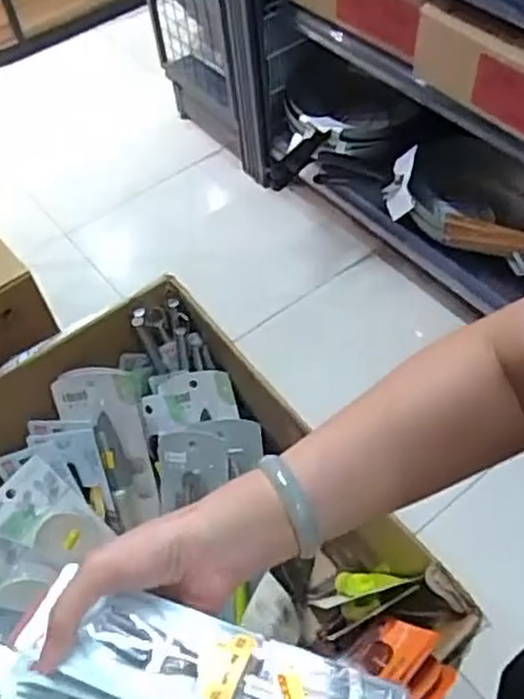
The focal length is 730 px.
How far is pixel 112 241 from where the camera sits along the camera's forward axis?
189.5 centimetres

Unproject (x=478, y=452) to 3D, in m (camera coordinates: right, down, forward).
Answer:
(0.128, 0.061, 0.434)

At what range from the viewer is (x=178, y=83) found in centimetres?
202.3

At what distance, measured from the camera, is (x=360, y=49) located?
1.48 m

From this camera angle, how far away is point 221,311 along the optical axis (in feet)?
6.02

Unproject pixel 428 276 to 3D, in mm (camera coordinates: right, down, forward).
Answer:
(369, -162, 1606)

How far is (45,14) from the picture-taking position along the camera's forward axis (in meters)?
2.46

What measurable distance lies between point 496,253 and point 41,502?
0.99 m

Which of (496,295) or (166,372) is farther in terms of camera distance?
(496,295)

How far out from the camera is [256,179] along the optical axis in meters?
1.94

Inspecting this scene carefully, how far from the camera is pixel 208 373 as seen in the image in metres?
0.83

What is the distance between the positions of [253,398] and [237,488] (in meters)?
0.40

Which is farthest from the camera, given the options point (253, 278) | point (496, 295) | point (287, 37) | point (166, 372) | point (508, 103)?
point (253, 278)

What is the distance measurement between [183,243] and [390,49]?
760 mm

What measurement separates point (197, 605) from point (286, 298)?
1457mm

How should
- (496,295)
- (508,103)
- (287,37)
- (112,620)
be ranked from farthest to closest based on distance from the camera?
(287,37) > (496,295) > (508,103) > (112,620)

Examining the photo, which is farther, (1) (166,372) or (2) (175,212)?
(2) (175,212)

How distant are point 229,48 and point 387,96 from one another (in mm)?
457

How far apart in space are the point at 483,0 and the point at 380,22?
228 mm

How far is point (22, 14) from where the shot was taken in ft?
8.00

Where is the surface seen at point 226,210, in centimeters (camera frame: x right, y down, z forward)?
(-9.5, -37.0, 193.8)

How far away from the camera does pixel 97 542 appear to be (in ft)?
2.74

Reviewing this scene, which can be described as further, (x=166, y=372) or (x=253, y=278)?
(x=253, y=278)
